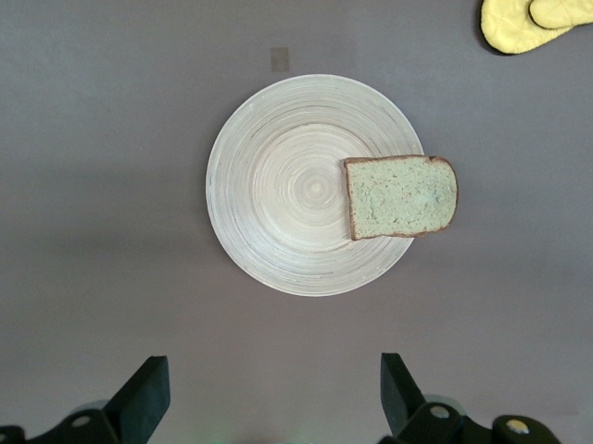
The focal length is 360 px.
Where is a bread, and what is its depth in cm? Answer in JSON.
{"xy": [402, 196], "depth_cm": 48.0}
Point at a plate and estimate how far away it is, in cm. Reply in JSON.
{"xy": [276, 196], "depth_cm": 51.3}
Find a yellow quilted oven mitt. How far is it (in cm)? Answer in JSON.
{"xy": [552, 14], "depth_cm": 44.9}
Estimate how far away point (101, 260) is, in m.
0.532
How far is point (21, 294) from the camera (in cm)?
53.7
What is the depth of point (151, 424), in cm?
13.1
